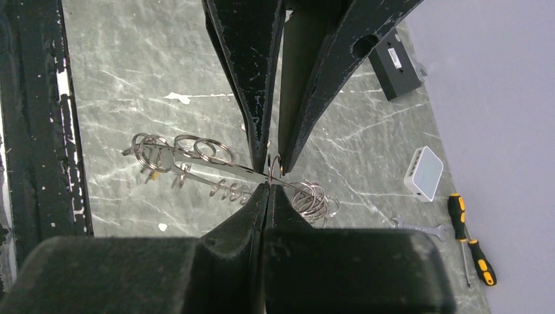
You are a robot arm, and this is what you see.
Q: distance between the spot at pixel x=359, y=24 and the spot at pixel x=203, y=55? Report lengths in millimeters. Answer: 396 millimeters
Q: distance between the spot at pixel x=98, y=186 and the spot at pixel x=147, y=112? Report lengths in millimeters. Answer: 110 millimeters
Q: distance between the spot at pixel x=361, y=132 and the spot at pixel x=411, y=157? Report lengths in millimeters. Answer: 145 millimeters
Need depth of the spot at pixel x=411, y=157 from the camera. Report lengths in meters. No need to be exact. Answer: 0.61 meters
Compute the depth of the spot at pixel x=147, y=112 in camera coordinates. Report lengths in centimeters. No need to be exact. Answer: 37 centimeters
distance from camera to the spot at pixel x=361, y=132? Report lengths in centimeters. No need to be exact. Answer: 55 centimeters
